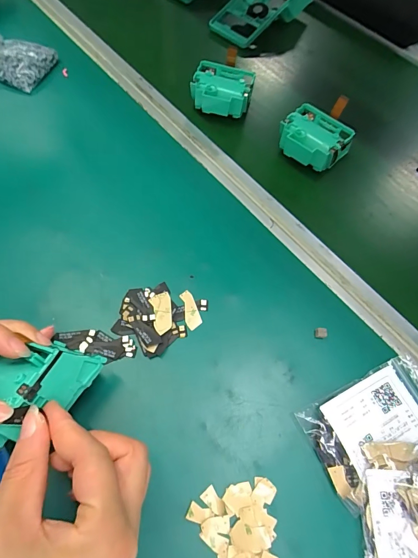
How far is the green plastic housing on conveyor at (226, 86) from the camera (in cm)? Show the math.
Edges: (189, 83), (251, 97)
Real size ~ 8.1 cm
Size in pixels = sqrt((251 - 189)**2 + (97 - 83)**2) = 64 px
Focal length ~ 330 px
Depth = focal length * real size / size in pixels = 330 * 8.1 / 64 = 41.8 cm
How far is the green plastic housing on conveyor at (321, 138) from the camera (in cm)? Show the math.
Edges: (282, 121), (343, 156)
Real size ~ 8.4 cm
Size in pixels = sqrt((343 - 282)**2 + (156 - 121)**2) = 70 px
Depth = focal length * real size / size in pixels = 330 * 8.4 / 70 = 39.6 cm
